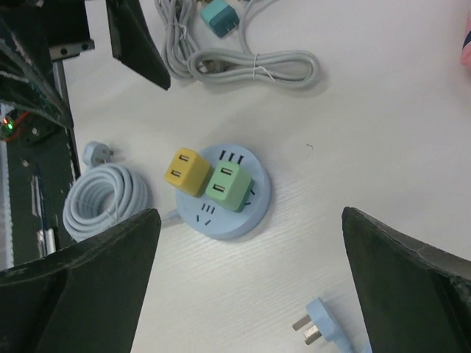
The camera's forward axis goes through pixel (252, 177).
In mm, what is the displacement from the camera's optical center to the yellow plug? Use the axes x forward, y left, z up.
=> [324, 63, 7]
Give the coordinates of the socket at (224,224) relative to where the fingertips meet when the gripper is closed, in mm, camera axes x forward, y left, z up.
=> [190, 28, -33]
